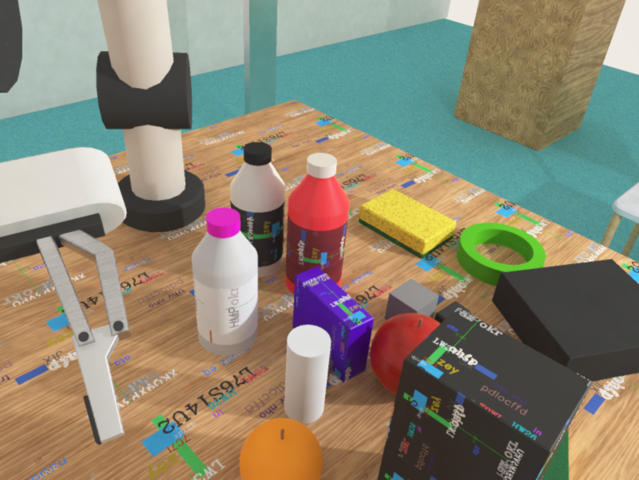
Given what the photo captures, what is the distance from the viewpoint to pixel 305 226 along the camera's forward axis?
58.0cm

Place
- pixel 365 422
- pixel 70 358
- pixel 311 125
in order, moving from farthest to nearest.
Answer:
pixel 311 125 > pixel 70 358 > pixel 365 422

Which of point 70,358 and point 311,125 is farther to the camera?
point 311,125

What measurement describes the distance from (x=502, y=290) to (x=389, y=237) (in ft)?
0.550

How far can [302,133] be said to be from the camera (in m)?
0.986

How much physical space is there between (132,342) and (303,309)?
0.575ft

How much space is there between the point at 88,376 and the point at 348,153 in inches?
28.93

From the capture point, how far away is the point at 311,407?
0.491 m

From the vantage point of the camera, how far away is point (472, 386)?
0.324 metres

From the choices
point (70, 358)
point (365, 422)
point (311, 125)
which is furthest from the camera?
point (311, 125)

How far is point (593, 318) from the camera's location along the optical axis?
1.892 feet

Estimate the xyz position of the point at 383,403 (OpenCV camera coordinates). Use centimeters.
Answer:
(5.9, 15.3, 52.6)

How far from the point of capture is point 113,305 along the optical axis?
25.8cm

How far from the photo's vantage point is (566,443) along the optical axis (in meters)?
0.456

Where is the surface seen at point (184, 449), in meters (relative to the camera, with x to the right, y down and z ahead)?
(-0.114, 0.176, 0.474)

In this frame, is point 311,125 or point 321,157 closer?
point 321,157

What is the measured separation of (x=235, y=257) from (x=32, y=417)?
22.4 cm

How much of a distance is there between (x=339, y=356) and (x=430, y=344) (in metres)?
0.195

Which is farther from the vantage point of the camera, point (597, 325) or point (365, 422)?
point (597, 325)

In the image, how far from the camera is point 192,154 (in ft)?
2.939

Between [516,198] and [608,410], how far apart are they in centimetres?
228.4

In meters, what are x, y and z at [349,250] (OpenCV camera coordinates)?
(0.038, 0.013, 0.717)

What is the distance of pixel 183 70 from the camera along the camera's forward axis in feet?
2.074
